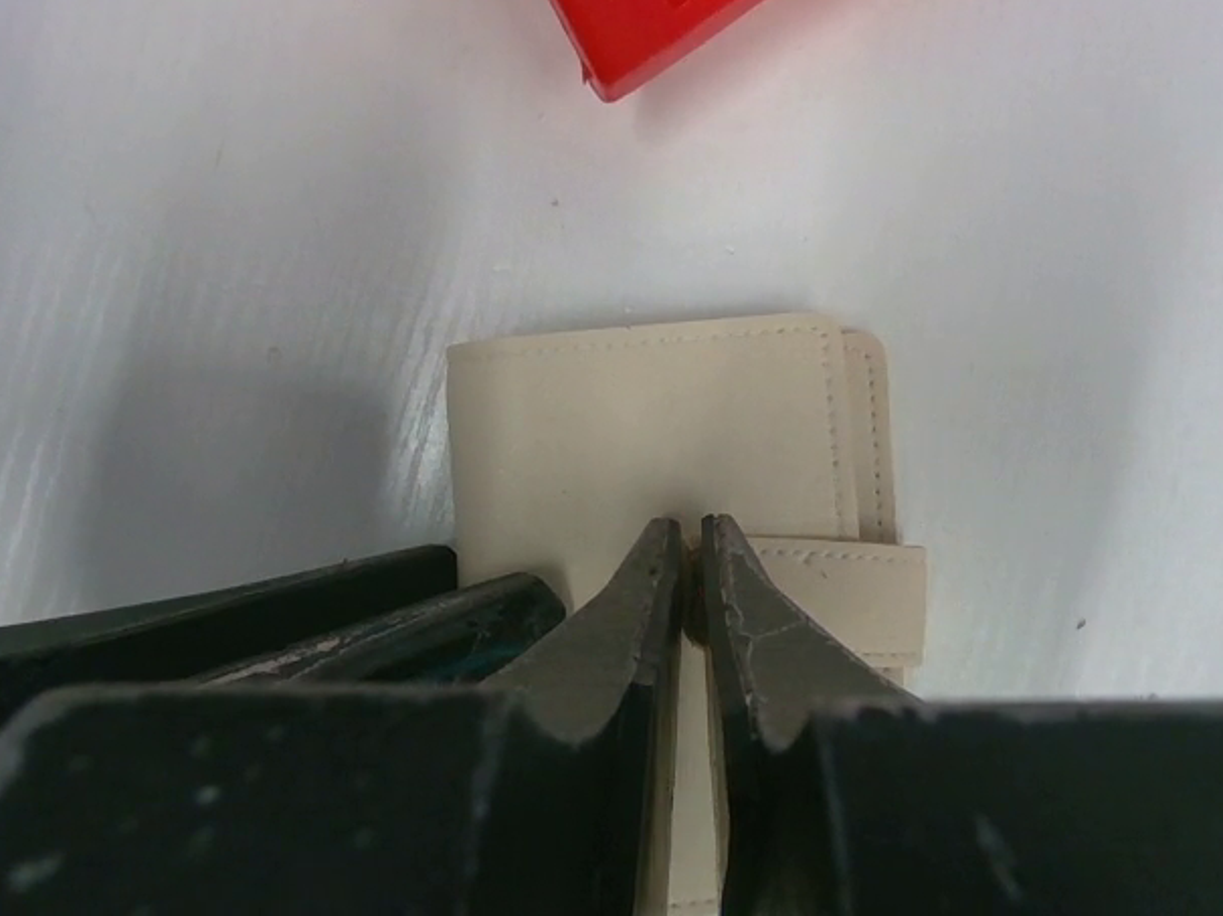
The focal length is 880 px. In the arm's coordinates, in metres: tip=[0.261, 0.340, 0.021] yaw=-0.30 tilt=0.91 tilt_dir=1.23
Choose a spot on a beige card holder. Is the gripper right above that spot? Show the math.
Beige card holder: pixel (655, 431)
Going straight down, the gripper lands at: (685, 524)
Gap right in the picture ~ -0.005 m
Gap up in the picture ~ 0.017 m
Picture right, in the arm's axes = (cos(yaw), sin(yaw)) = (cos(-0.30), sin(-0.30)) = (0.955, -0.296)
Picture up, in the arm's axes = (-sin(yaw), cos(yaw)) = (0.296, 0.955)
Move = gap right * picture right + gap up * picture up = -0.005 * (0.955, -0.296) + 0.017 * (0.296, 0.955) = (0.000, 0.018) m
New position = tip + move = (0.261, 0.340) + (0.000, 0.018) = (0.261, 0.358) m
Length of the move = sqrt(0.000**2 + 0.018**2) = 0.018 m
Lined up (within 0.02 m)? 0.018 < 0.02, so yes
